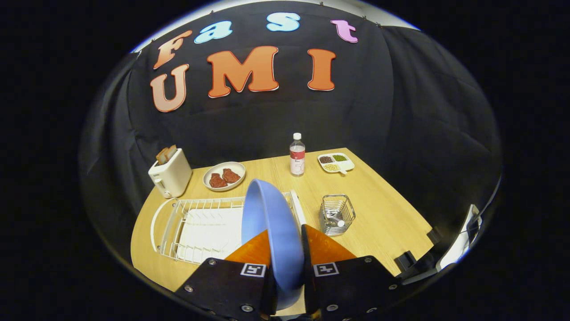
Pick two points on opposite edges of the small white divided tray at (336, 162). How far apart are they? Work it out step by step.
True span: about 16.6 cm
Edge pixels: (318, 161), (354, 164)
Apparent span = sqrt((354 - 318)^2 + (164 - 161)^2) = 36 px
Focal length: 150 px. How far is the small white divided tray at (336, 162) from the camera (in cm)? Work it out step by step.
Distance from the camera = focal length * true span / apparent span = 150 * 16.6 / 36 = 69.2 cm
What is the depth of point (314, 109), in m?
0.705
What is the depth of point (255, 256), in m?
0.081
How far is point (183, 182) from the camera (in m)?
0.496
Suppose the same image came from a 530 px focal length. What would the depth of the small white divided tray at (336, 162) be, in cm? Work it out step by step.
Distance from the camera = focal length * true span / apparent span = 530 * 16.6 / 36 = 244.4 cm
